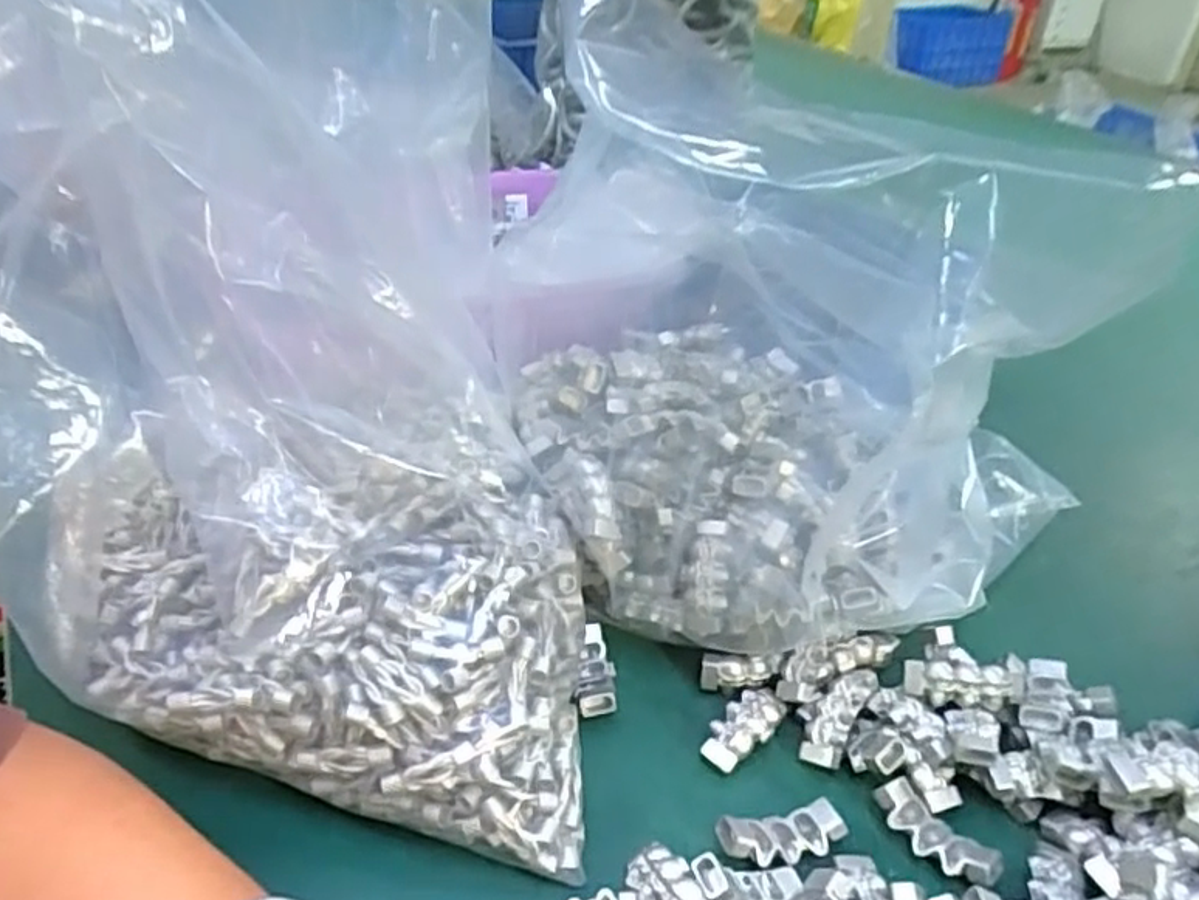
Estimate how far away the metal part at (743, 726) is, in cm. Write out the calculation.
Opposite edges: (773, 693), (710, 765)
Real size: about 4.0 cm
Apparent size = sqrt((773 - 710)^2 + (765 - 693)^2) = 96 px
Focal length: about 880 px
Distance = focal length * real size / apparent size = 880 * 4.0 / 96 = 36.7 cm
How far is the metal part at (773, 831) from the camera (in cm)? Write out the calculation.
Opposite edges: (721, 848), (845, 823)
Real size: about 4.8 cm
Apparent size = sqrt((845 - 721)^2 + (848 - 823)^2) = 126 px
Distance = focal length * real size / apparent size = 880 * 4.8 / 126 = 33.5 cm
